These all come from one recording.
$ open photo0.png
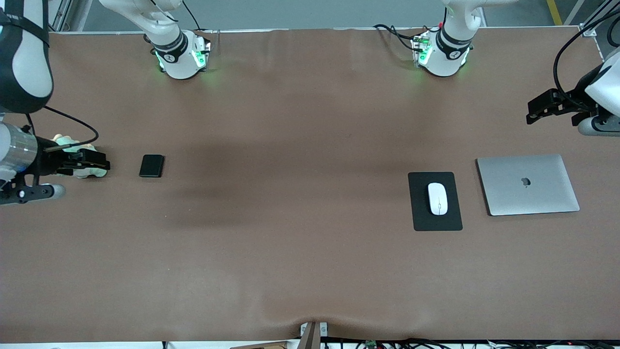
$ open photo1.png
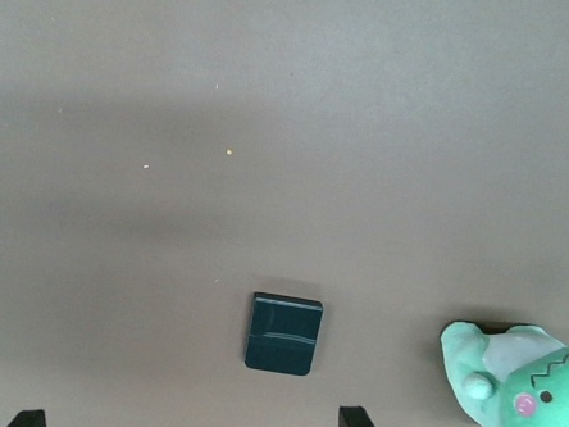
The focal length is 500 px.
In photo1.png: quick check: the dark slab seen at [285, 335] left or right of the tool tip right
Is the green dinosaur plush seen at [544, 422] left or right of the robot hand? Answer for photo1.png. right
